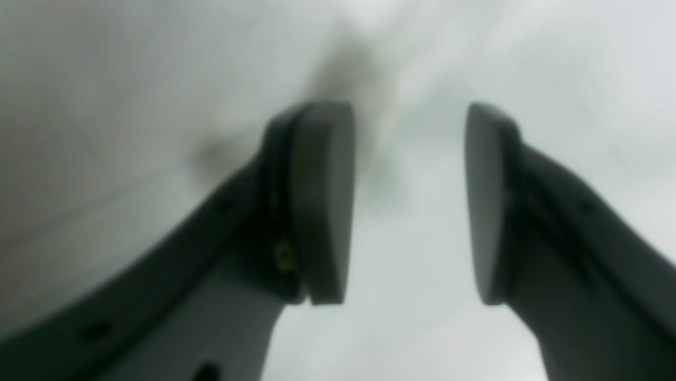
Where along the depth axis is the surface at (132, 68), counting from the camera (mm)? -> 210 mm or so.
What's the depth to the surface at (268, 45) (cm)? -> Looks like 20.4 cm.
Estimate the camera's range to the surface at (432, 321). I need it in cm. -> Roughly 19.9 cm.
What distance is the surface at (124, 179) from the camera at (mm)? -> Estimated at 211 mm.
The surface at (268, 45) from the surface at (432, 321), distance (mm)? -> ~135 mm
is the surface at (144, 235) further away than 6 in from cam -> yes
